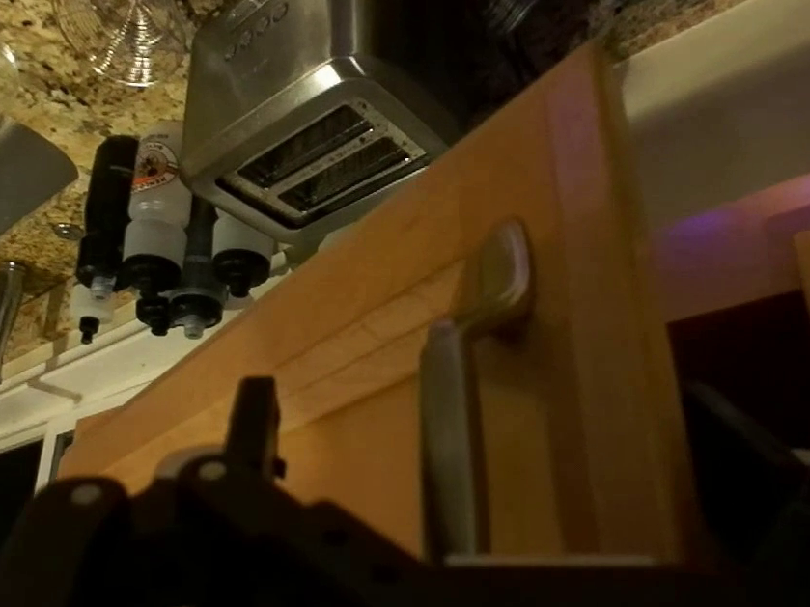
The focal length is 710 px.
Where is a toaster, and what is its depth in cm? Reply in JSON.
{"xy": [323, 102], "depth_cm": 60.8}
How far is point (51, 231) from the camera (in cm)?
117.2
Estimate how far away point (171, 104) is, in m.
0.895
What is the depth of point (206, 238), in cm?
88.0
